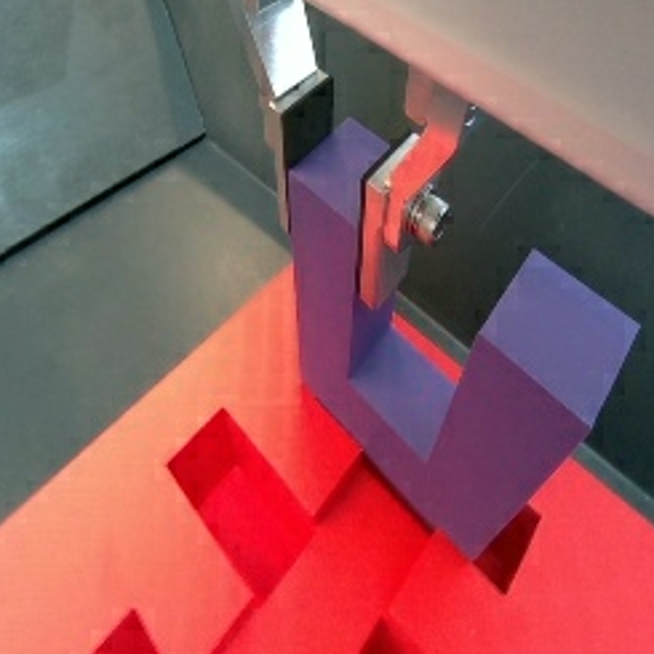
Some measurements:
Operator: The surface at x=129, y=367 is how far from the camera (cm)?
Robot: 28.2 cm.
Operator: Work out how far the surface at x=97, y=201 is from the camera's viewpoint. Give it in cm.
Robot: 37.3 cm.
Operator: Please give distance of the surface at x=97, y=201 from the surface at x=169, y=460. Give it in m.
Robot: 0.264 m.
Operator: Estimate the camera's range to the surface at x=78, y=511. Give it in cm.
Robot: 17.6 cm.
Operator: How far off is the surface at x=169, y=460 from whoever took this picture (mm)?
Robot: 190 mm.
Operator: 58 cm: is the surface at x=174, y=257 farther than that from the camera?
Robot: No.
